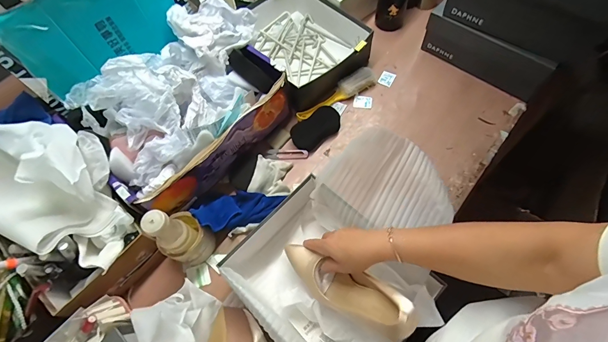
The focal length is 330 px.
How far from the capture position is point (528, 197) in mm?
1378

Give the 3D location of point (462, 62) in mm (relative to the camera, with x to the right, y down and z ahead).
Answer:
(402, -275, 826)

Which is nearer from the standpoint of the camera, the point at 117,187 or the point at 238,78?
the point at 117,187

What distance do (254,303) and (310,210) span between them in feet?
0.675

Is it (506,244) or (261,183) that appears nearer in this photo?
(506,244)

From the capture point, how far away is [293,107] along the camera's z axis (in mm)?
808

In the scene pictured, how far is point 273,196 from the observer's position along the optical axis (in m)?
0.698

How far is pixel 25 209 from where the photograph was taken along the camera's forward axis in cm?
58.1

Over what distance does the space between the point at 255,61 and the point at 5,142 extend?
475mm

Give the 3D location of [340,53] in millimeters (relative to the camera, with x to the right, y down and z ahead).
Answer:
(96, -310, 862)

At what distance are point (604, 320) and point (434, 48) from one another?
767 millimetres

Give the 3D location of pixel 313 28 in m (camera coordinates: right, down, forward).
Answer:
(0.026, -0.405, 0.923)

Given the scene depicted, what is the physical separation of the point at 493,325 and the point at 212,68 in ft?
2.145

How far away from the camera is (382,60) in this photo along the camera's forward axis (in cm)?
87.0

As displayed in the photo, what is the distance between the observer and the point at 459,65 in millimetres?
842

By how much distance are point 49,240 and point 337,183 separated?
486 mm

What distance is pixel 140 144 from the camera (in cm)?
63.0

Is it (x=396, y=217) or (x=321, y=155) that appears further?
(x=321, y=155)

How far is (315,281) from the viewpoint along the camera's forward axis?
54.8 cm

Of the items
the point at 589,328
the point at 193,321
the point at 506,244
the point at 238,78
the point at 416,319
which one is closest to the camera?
the point at 589,328

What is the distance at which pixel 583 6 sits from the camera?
2.008ft

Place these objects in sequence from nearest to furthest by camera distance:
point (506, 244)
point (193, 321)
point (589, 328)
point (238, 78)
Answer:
point (589, 328)
point (506, 244)
point (193, 321)
point (238, 78)

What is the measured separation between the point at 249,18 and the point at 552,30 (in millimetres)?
678
